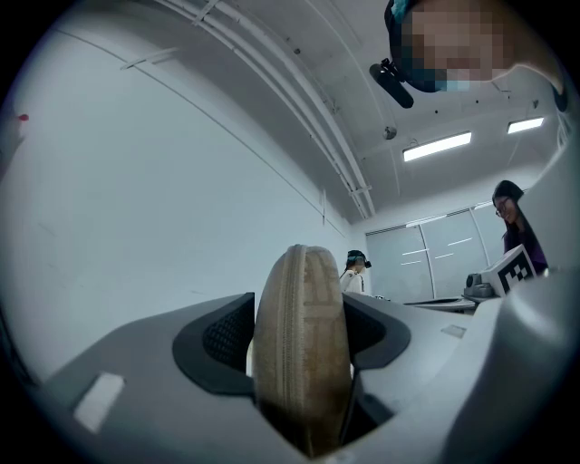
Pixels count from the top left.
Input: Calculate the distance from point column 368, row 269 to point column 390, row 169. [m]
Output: 2.11 m
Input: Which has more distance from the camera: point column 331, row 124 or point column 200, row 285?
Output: Point column 331, row 124
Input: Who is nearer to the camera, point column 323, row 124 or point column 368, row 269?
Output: Point column 323, row 124
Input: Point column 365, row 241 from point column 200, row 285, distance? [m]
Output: 2.74 m
